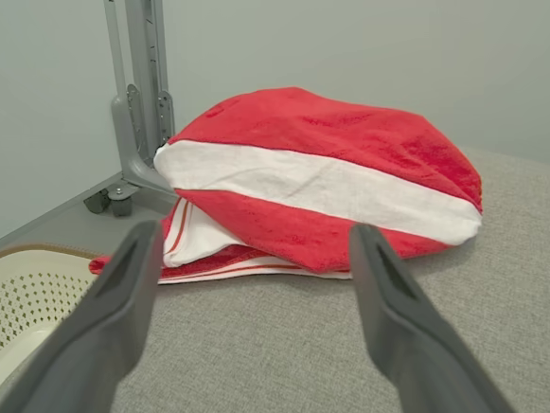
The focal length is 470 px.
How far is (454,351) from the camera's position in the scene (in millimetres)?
74

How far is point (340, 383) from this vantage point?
24.3cm

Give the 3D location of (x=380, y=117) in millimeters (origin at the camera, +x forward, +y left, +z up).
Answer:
(333, -74, 63)

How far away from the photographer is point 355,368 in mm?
249

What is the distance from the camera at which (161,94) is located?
1017 millimetres

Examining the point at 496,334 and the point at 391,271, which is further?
the point at 496,334

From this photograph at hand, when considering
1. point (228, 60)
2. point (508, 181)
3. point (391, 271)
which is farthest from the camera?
point (228, 60)

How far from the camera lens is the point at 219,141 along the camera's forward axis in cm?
33.0

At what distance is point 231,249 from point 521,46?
60.4cm

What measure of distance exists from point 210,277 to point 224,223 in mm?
37

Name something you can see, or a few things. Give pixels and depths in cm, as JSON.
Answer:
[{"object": "shirt", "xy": [317, 170], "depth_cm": 30.8}]

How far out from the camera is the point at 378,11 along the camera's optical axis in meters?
0.759

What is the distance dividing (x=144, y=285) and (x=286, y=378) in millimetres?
178

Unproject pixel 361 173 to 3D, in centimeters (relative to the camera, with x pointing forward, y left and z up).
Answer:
(30.8, -5.6, 2.2)

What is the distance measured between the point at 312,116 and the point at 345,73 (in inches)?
21.07

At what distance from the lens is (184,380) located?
0.804 feet

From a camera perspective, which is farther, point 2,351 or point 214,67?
point 214,67

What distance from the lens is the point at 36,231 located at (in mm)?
911
